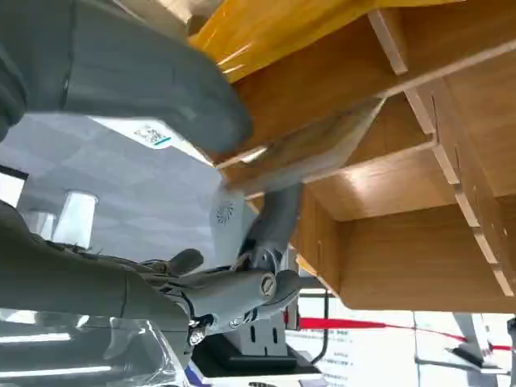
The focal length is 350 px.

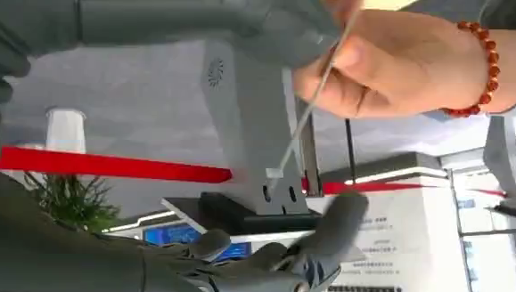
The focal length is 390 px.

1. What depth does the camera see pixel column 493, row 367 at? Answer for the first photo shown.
Around 116.9 inches.
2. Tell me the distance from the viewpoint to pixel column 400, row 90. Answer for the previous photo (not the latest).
Around 4.6 inches.
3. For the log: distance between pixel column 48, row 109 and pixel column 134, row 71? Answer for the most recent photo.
Around 36.5 inches.
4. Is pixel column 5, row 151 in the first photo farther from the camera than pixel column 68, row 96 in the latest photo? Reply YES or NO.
NO.
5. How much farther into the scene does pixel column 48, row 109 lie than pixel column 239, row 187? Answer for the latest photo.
Around 67.9 inches.
